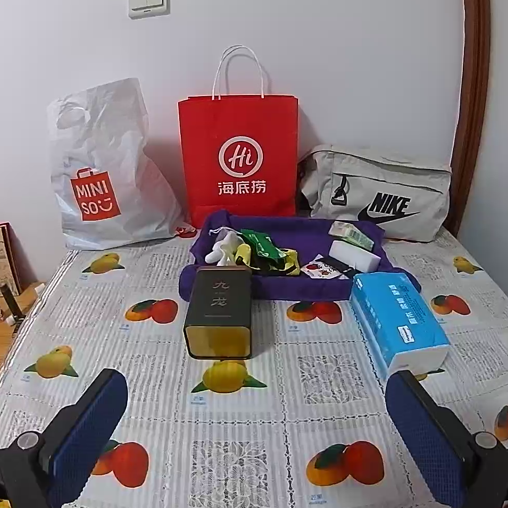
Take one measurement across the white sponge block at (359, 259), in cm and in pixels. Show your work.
True size ≈ 8.8 cm
Opposite edges: (331, 246), (377, 267)
Size in pixels = sqrt((377 - 331)^2 + (267 - 246)^2) = 51 px
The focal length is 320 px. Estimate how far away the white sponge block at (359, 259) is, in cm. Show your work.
Distance from the camera = focal length * true size / size in pixels = 320 * 8.8 / 51 = 55.2 cm
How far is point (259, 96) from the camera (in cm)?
52.9
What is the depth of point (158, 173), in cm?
57.6
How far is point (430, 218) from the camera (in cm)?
62.7
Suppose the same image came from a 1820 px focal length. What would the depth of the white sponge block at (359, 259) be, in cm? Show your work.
Distance from the camera = focal length * true size / size in pixels = 1820 * 8.8 / 51 = 314.0 cm
